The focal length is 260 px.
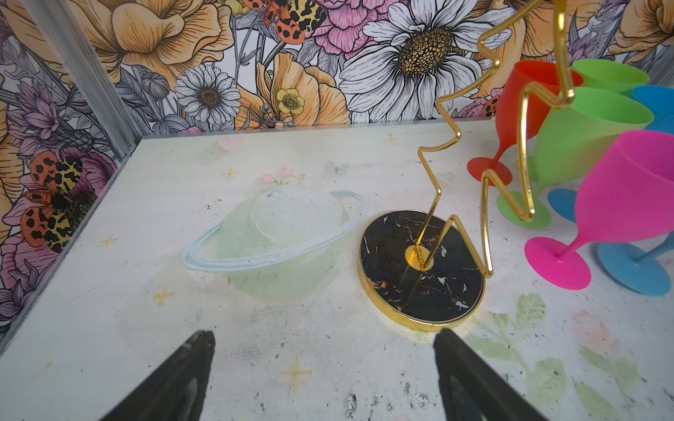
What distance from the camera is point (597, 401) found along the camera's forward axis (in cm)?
26.9

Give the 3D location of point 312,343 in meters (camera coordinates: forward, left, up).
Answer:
(0.285, 0.028, -0.135)

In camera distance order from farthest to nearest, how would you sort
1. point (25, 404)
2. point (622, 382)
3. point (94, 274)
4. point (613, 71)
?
point (613, 71) > point (94, 274) > point (622, 382) > point (25, 404)

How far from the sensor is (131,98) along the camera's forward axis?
495 mm

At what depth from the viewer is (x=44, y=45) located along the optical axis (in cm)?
36.8

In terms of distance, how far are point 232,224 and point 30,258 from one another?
0.282m

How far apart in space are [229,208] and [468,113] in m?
0.582

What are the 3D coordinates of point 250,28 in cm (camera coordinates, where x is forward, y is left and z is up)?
(44.3, 15.6, 30.8)

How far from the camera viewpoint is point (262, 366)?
269 mm

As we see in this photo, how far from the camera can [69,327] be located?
281 mm

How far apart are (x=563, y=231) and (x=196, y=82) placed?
0.679m

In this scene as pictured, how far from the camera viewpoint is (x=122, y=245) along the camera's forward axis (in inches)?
13.77

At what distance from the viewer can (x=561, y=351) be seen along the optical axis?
0.965ft

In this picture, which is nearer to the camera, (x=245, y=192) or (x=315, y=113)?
(x=245, y=192)

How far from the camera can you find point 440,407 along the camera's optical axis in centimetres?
25.7

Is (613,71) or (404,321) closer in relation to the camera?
(404,321)

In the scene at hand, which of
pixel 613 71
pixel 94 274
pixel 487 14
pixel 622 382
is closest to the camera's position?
pixel 622 382

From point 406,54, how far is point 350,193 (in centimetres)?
30.0

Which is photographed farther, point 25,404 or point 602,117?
point 602,117

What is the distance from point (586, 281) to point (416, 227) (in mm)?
218

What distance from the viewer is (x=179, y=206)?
0.400m

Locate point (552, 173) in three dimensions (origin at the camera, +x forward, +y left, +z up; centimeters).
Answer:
(34.9, -27.9, 4.6)

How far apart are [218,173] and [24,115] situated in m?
0.265
